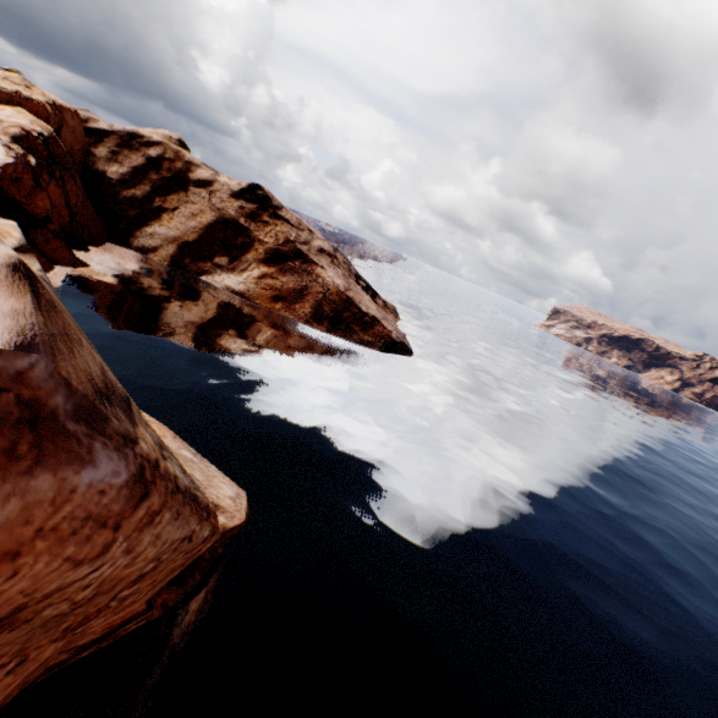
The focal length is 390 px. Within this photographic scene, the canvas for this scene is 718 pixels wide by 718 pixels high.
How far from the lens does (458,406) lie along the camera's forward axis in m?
30.7

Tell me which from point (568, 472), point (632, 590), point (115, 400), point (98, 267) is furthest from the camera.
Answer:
point (98, 267)

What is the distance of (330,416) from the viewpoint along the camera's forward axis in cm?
2118

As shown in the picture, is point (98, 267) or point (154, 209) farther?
point (154, 209)

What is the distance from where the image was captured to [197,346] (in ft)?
75.6

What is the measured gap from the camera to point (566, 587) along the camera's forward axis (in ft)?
50.6

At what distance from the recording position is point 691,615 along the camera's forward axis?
54.8 feet

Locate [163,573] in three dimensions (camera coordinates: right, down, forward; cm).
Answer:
(-295, 325, 599)

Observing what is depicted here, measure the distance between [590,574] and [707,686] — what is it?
461 cm

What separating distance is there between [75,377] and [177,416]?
13021 mm

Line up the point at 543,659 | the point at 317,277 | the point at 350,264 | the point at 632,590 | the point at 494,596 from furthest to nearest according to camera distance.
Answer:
the point at 350,264
the point at 317,277
the point at 632,590
the point at 494,596
the point at 543,659

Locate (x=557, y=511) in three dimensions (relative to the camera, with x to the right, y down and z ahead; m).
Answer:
(10.87, 8.37, 20.96)

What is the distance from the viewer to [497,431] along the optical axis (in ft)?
95.3

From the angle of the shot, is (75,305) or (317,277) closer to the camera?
(75,305)

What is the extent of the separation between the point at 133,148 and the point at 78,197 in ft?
37.2

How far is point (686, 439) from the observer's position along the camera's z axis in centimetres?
5591

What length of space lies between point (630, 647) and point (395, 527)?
30.5 ft

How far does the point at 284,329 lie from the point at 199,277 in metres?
11.0

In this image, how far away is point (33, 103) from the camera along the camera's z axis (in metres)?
29.9

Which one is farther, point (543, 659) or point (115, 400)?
point (543, 659)

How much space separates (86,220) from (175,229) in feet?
24.5

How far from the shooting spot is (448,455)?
22.3 meters

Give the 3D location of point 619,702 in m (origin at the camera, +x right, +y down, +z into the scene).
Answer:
(7.88, 10.38, 11.45)
